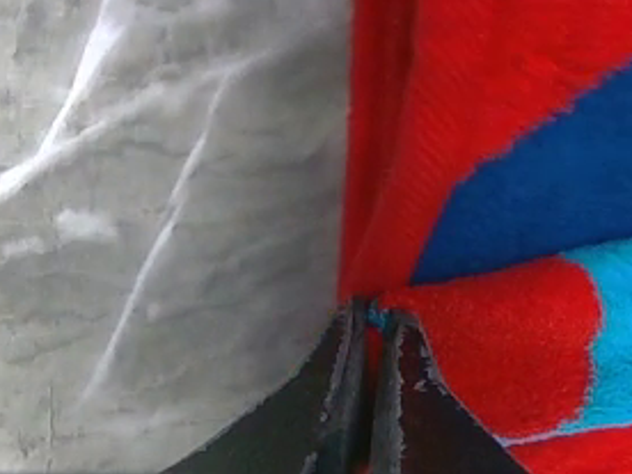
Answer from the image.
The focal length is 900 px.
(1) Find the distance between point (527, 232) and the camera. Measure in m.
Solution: 0.153 m
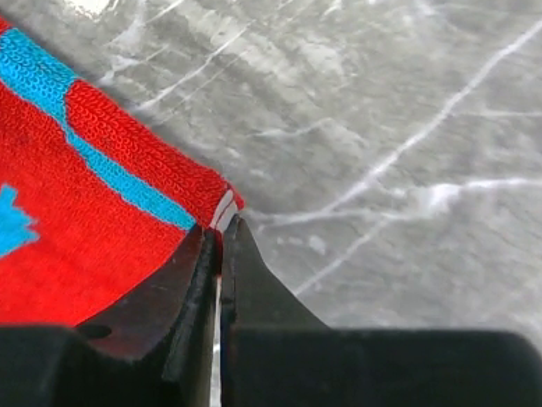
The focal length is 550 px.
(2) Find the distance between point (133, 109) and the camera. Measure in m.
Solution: 0.201 m
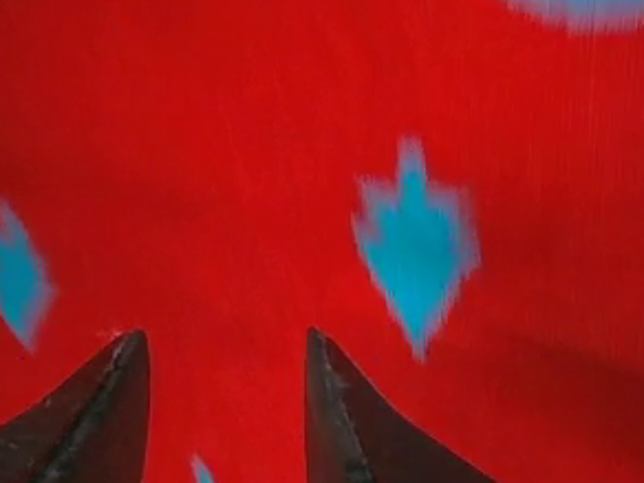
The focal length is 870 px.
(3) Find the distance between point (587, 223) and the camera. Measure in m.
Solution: 0.177 m
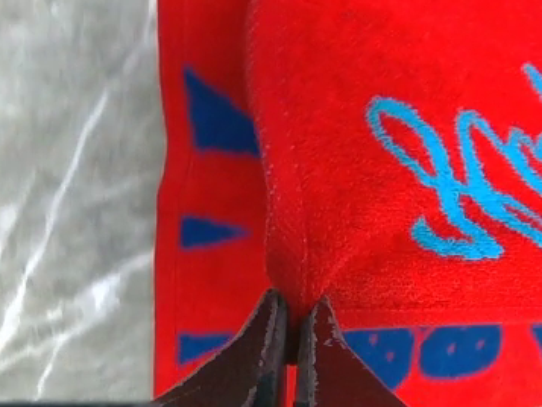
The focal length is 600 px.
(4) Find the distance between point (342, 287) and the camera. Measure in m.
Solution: 0.149 m
